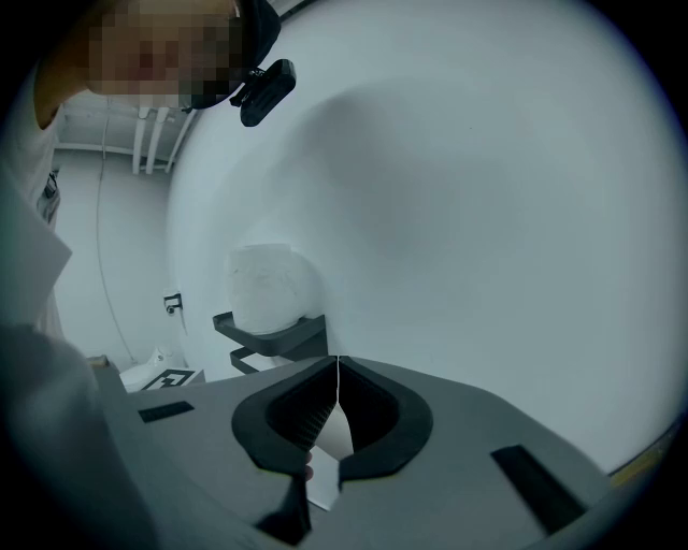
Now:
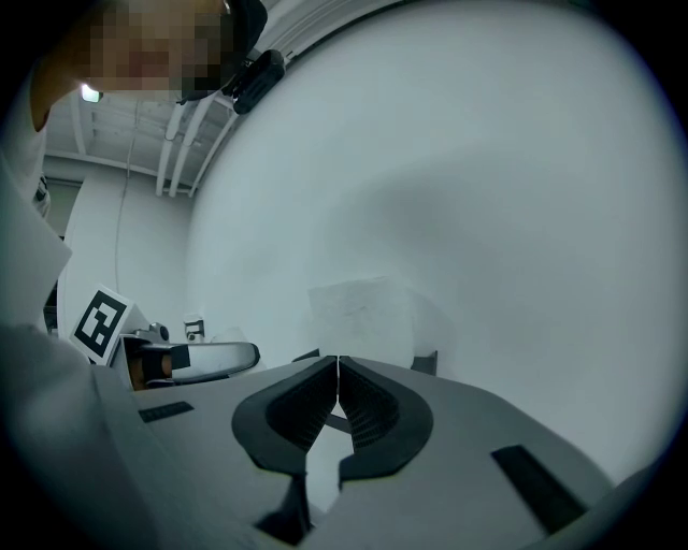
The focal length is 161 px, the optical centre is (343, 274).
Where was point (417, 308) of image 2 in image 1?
[307, 275]
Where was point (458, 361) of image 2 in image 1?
[339, 326]
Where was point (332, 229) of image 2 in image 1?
[256, 205]
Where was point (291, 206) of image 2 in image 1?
[234, 185]
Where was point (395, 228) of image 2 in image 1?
[295, 203]
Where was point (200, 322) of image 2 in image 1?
[178, 296]
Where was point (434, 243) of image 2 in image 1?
[322, 215]
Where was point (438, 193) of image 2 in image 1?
[331, 167]
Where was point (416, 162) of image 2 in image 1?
[321, 138]
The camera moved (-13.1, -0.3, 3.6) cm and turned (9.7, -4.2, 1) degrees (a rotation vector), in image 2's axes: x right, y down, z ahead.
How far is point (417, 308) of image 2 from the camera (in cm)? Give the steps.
In image 1: (307, 275)
Lens distortion: small
Corrected for the turn = (307, 275) rotated by (-9.7, 4.2, -1) degrees = (319, 303)
Parallax in x = 319 - 417 = -98 px
Pixels from centre = 319 - 343 = -24 px
Depth = (focal length × move right - pixels from centre × move ahead) / parallax = (161 × (-13.1) - (-24) × 3.6) / (-98) = (-2109.1 - (-86.4)) / (-98) = -2022.7 / (-98) = 20.6 cm
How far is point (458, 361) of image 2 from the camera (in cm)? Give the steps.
In image 1: (339, 326)
Lens distortion: too large to triangulate
Estimated depth ≈ 16.1 cm
